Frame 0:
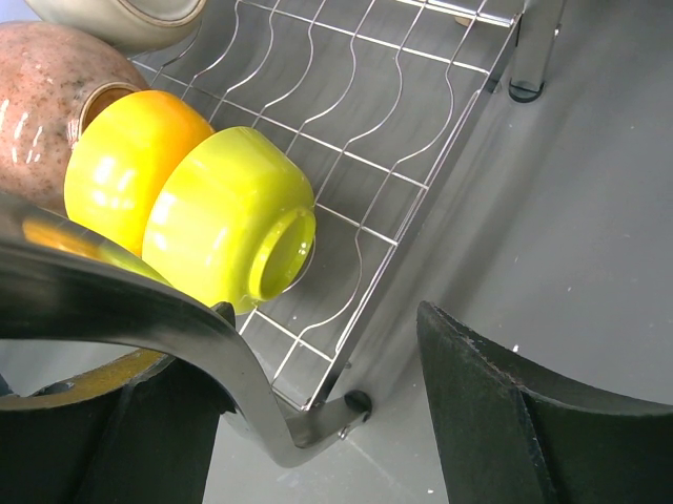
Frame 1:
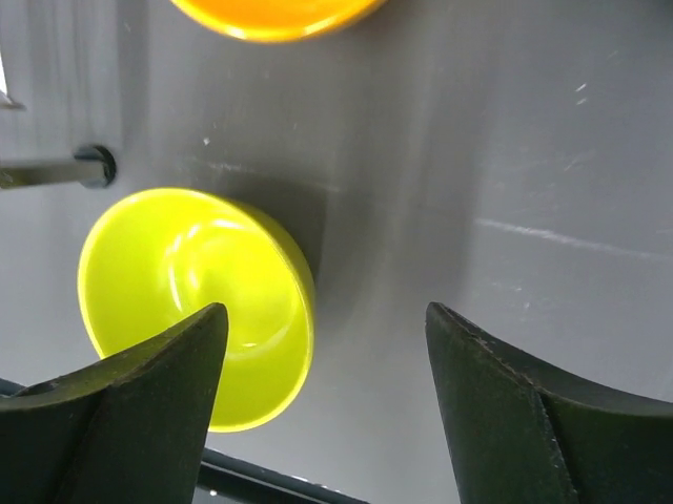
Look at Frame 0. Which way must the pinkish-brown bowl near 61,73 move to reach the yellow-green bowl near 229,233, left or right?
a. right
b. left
a. right

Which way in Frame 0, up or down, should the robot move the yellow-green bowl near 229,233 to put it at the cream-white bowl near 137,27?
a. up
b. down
a. up

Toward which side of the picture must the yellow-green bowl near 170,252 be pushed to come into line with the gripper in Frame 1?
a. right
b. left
a. right

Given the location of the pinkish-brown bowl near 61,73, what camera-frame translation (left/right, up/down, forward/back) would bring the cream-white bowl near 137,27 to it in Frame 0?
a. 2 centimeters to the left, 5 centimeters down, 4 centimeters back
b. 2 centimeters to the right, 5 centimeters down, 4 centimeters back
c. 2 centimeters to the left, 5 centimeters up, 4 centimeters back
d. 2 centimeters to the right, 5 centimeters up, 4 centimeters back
a. 2 centimeters to the left, 5 centimeters down, 4 centimeters back

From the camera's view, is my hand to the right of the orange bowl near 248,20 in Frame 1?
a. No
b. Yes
b. Yes

